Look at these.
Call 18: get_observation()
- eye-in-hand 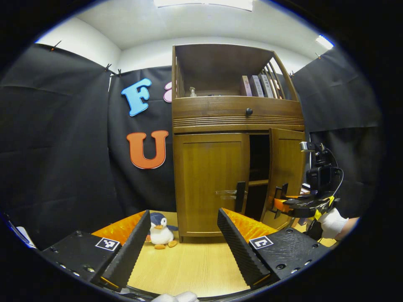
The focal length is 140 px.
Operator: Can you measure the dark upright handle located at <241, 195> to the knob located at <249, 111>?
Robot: Approximately 33.7 cm
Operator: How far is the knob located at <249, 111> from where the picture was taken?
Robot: Approximately 43.9 cm
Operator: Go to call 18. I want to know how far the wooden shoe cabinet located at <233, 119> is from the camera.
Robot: Approximately 45.1 cm
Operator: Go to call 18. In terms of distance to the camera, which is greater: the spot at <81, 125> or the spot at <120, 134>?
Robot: The spot at <120, 134>
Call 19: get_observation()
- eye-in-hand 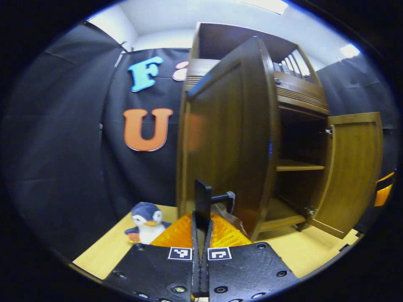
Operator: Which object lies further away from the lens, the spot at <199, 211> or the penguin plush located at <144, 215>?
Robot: The penguin plush located at <144, 215>
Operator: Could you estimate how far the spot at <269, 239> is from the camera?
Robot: Approximately 38.9 cm
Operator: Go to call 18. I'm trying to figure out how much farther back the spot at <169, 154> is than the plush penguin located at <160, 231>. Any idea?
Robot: Approximately 44.4 cm
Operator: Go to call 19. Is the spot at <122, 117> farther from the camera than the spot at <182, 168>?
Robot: Yes
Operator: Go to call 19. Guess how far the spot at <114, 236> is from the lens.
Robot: Approximately 34.4 cm
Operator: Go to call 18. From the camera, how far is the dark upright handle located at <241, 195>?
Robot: Approximately 43.7 cm
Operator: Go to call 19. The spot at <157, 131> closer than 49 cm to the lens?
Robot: No
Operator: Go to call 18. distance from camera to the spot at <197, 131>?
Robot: Approximately 44.8 cm
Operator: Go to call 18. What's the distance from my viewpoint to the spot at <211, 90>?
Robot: Approximately 79.3 cm
